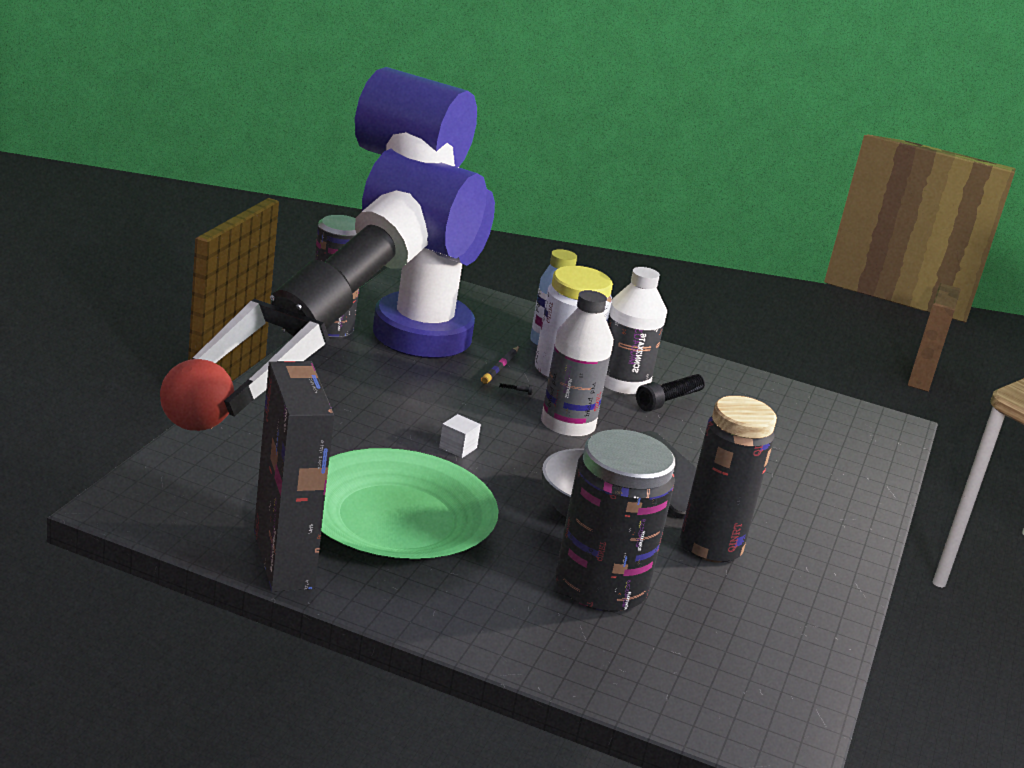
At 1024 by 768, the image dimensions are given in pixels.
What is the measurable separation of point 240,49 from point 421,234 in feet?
10.234

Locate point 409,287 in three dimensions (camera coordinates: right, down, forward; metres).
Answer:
(-0.116, -0.109, 1.681)

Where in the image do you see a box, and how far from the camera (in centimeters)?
(293, 474), 120.9 centimeters

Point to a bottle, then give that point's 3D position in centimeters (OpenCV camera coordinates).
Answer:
(635, 332), at (13.8, -5.7, 165.4)

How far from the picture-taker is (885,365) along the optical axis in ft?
13.624

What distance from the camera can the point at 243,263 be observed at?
3.329 metres

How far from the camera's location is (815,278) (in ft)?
15.187

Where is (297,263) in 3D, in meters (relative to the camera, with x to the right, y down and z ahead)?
(-0.600, -0.337, 4.153)

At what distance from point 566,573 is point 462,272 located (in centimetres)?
301.4

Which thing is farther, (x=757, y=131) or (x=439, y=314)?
(x=757, y=131)

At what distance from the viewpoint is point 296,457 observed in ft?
3.942

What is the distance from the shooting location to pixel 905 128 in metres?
4.399

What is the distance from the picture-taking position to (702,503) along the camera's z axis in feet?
4.531

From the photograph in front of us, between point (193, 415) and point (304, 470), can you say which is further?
point (193, 415)

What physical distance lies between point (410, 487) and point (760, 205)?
3276 mm

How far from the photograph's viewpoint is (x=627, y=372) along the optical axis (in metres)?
1.677

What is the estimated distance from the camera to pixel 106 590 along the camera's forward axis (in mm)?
2726

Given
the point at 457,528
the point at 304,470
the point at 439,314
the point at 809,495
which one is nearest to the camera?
the point at 304,470

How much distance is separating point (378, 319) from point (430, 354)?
7.4 centimetres
